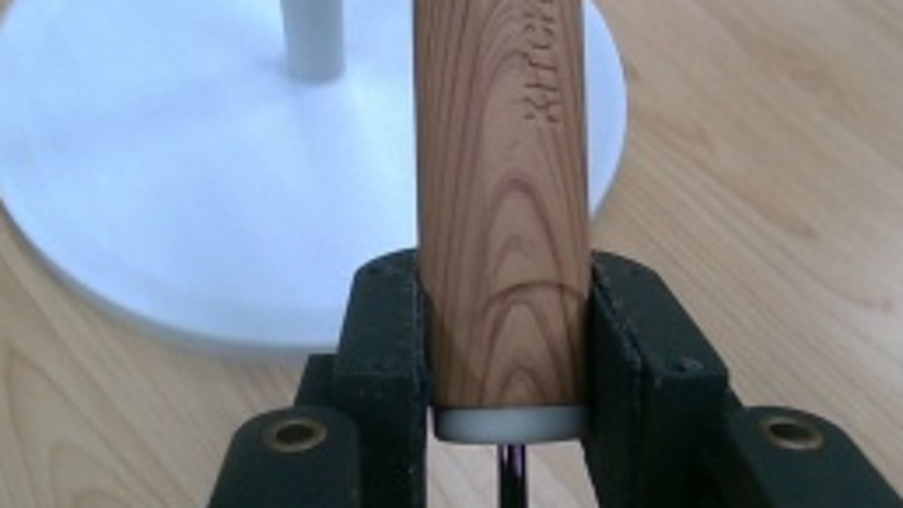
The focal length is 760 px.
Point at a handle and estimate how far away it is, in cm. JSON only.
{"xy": [502, 124], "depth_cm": 9.5}
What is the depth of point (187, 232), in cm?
21.8
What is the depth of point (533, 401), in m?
0.093
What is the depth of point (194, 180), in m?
0.227
